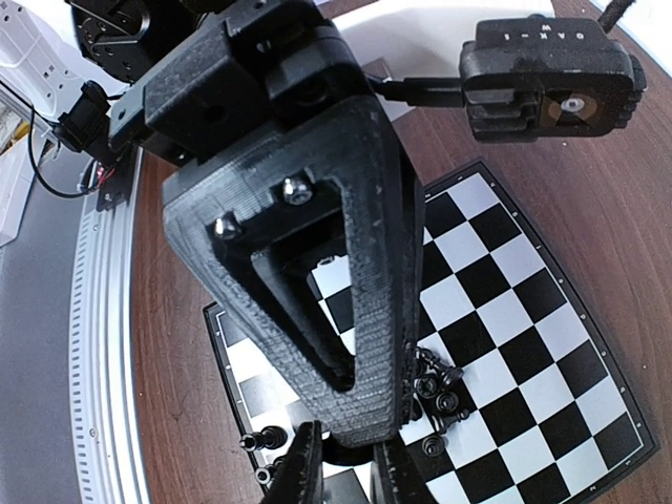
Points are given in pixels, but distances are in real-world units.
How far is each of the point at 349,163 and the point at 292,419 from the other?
22.9 cm

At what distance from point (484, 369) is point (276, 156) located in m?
0.211

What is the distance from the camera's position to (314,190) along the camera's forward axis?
78mm

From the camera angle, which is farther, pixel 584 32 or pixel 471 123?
pixel 471 123

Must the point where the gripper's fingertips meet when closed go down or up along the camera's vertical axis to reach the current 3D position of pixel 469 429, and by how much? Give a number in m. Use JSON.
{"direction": "down", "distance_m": 0.067}

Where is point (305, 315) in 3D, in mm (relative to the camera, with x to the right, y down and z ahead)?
(-11, 19, 102)

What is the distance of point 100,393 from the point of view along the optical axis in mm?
322

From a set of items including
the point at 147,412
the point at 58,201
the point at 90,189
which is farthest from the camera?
the point at 58,201

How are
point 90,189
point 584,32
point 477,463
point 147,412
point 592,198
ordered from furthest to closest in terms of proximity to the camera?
point 90,189, point 147,412, point 592,198, point 477,463, point 584,32

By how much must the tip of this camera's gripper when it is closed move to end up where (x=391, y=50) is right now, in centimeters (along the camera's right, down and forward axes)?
(1.3, -11.3, 0.1)

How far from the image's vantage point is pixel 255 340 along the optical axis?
0.086 meters

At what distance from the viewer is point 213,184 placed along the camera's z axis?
8.1 centimetres

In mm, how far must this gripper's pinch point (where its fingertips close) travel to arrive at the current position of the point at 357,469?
162

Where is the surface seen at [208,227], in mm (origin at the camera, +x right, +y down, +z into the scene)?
(-33, -5, 83)

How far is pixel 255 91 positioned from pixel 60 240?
572 millimetres

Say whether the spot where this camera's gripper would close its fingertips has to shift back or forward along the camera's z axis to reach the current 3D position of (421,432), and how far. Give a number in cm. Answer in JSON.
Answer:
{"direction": "forward", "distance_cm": 12.6}

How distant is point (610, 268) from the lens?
0.231 m

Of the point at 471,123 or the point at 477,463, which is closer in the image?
the point at 471,123

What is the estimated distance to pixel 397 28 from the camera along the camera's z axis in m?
0.087

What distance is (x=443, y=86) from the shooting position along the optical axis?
0.308ft

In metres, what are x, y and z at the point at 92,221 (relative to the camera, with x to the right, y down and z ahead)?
(-0.363, -0.041, 0.434)

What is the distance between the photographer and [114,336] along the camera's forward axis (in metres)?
0.344

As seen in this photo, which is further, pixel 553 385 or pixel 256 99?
pixel 553 385

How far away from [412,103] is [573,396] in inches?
8.71

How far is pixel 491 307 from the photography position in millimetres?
236

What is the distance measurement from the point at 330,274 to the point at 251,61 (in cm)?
22.1

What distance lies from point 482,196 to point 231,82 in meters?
0.243
